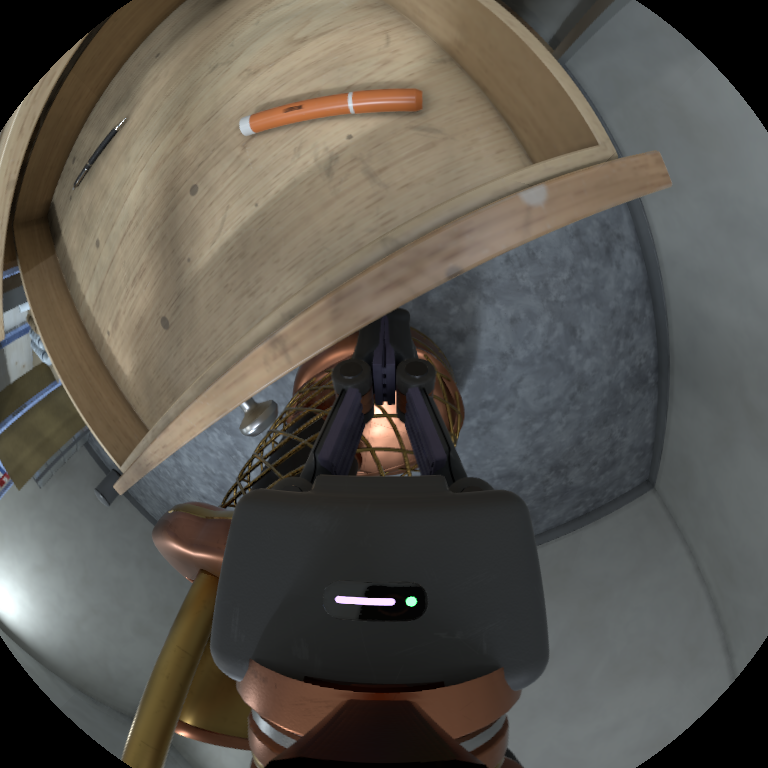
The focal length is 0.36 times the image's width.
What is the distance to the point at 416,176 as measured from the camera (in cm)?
13.9

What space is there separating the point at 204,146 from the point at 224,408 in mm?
212

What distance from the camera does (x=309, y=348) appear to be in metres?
0.095

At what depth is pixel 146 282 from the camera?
0.612ft

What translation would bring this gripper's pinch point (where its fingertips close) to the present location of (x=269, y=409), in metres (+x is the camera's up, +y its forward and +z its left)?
(-0.038, 0.042, 0.079)

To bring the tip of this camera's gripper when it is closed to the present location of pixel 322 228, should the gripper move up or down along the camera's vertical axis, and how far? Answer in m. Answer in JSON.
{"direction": "up", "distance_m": 0.083}

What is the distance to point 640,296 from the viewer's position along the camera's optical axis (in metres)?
0.710

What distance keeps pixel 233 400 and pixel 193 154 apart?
21.4 cm

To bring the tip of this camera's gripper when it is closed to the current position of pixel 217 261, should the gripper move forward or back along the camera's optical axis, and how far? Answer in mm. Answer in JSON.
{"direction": "forward", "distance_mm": 41}

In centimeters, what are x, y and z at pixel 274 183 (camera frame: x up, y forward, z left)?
(13.9, 14.6, 7.6)

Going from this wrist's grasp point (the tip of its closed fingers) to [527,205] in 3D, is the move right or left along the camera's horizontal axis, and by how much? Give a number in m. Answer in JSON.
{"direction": "right", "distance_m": 0.043}

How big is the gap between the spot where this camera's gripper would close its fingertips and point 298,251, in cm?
9.9

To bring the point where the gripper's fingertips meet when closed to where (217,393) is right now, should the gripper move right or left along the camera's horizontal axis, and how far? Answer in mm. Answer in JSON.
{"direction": "left", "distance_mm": 76}

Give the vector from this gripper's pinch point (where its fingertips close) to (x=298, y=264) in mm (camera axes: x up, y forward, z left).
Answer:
(63, 39, 60)

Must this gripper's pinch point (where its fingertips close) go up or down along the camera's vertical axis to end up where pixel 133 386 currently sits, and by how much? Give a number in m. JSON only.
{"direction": "down", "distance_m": 0.023}

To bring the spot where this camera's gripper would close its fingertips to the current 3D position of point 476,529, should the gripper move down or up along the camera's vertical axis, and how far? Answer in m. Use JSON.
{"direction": "down", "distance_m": 0.050}

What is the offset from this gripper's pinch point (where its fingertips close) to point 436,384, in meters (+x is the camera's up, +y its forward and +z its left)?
(-0.022, 0.641, -0.148)

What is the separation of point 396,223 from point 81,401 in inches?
16.21

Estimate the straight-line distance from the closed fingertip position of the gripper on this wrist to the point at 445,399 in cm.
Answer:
59.3

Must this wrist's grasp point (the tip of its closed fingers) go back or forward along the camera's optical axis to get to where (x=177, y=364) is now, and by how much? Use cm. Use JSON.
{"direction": "forward", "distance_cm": 9.1}
